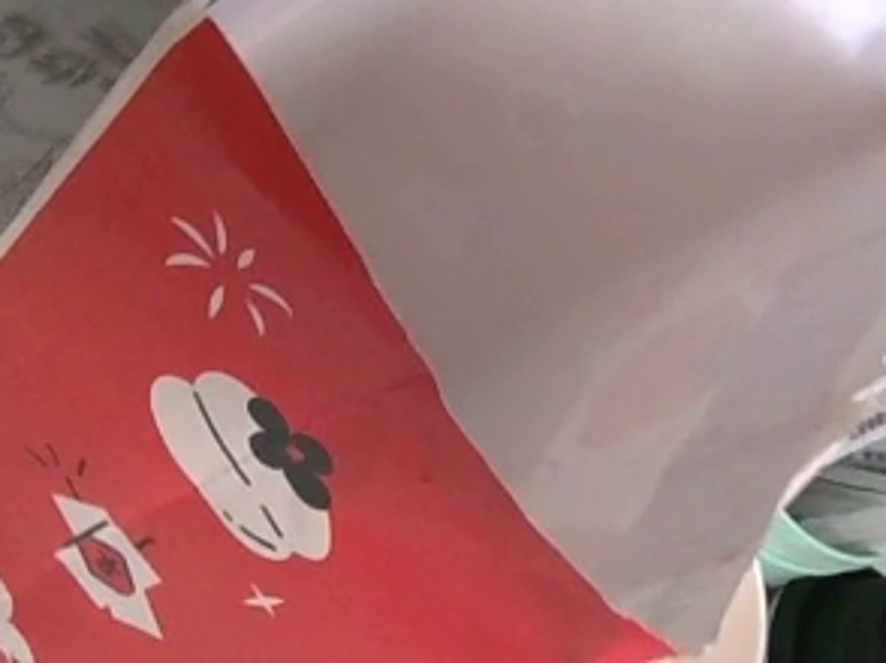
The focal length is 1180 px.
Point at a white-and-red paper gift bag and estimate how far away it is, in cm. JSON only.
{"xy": [402, 366], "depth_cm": 15.5}
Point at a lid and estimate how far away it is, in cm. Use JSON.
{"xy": [857, 661], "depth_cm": 40.2}
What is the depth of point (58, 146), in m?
0.424
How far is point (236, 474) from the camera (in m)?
0.203
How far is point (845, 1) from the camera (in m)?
0.303
